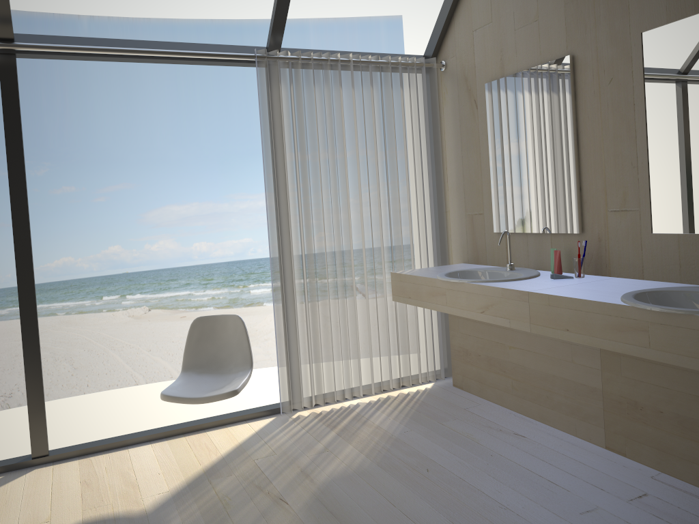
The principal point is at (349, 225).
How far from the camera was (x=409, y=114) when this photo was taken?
3.80 m

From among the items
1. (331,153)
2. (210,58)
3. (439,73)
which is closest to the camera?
(210,58)

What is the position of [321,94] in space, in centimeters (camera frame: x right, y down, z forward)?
(-16, -77, 355)

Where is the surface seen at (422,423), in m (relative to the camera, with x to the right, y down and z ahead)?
(0.39, 1.06, 3.24)

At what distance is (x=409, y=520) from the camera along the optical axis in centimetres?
226

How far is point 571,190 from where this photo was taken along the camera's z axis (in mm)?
2980

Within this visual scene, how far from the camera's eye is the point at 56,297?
12.3 m

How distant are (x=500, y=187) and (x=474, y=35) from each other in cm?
93

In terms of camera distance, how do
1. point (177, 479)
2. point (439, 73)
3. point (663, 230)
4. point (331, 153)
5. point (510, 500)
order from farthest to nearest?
point (439, 73) → point (331, 153) → point (177, 479) → point (663, 230) → point (510, 500)

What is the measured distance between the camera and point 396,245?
12.5 feet

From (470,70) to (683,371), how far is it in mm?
2073

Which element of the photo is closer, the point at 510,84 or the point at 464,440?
the point at 464,440

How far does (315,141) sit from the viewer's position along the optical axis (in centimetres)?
353

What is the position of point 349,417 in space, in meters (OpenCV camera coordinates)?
(0.00, 1.08, 3.40)

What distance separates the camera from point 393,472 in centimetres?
267

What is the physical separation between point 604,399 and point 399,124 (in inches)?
77.0

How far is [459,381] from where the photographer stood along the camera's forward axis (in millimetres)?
3789

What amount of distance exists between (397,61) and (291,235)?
1.29 m

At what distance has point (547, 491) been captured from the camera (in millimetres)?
2406

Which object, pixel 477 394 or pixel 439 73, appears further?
pixel 439 73

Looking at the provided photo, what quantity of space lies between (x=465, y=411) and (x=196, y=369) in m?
1.49

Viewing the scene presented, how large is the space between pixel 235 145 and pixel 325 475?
37.6 ft

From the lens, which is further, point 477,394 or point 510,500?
point 477,394
